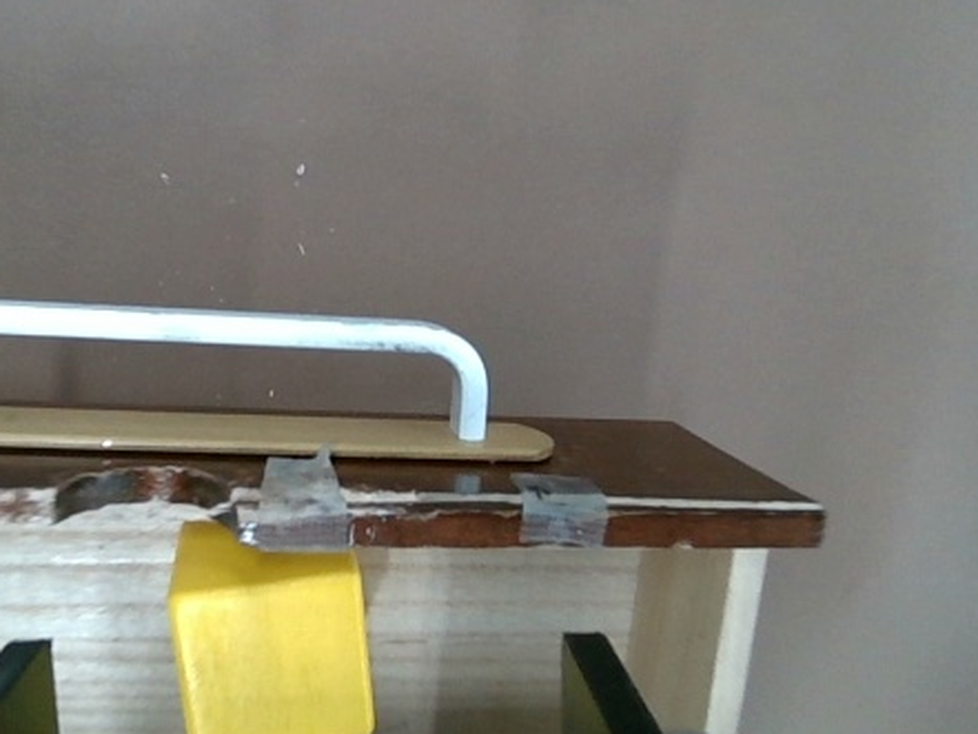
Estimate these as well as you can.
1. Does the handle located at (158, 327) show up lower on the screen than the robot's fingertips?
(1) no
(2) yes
1
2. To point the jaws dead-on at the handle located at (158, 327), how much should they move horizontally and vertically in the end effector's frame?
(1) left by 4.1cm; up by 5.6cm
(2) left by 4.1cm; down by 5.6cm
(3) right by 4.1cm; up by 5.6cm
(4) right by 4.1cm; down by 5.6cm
1
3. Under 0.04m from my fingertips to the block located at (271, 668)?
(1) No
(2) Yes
1
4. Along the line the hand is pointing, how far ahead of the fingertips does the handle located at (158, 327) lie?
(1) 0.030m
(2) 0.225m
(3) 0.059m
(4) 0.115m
3
